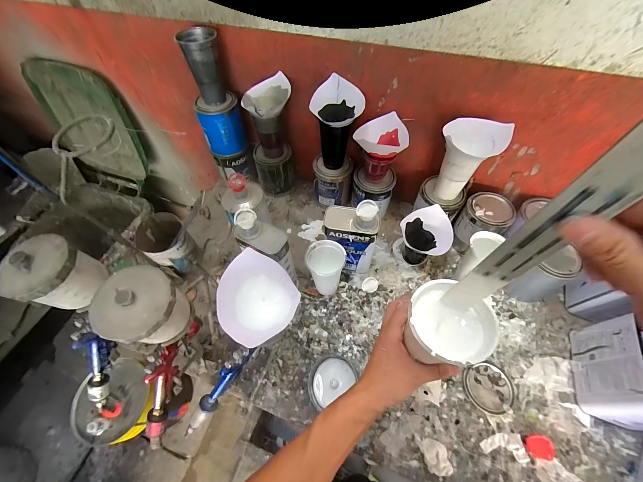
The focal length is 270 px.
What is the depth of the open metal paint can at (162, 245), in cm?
65.8
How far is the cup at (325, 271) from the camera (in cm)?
63.7
